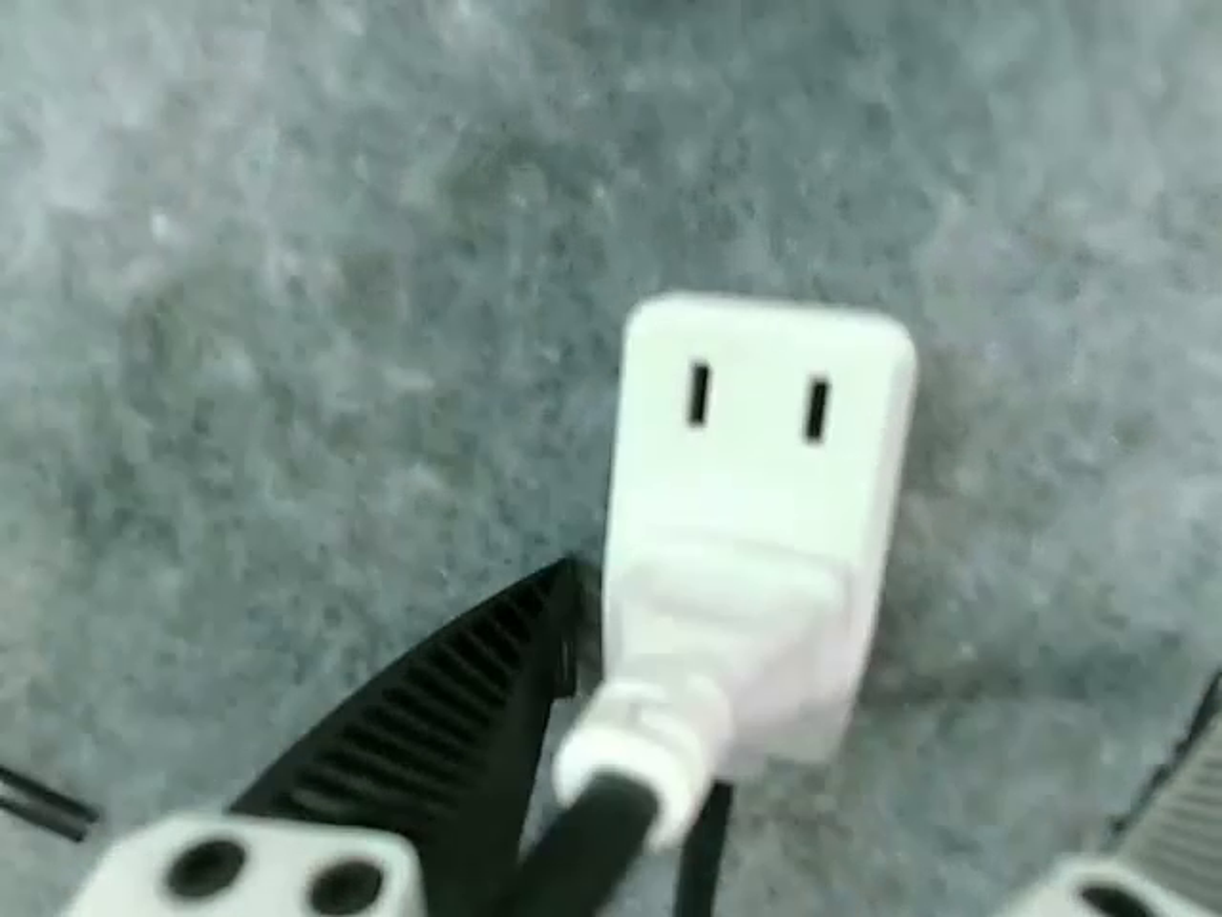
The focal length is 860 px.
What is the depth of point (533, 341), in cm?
10.7
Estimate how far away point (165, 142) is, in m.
0.106
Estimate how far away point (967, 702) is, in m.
0.114
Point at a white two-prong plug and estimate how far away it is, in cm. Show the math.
Position in the image: (760, 428)
Opposite edges: (605, 553), (877, 597)
Apparent span = sqrt((877 - 605)^2 + (597 - 553)^2) = 276 px
Real span ≈ 3.2 cm
Distance = focal length * real span / apparent span = 860 * 3.2 / 276 = 10.0 cm
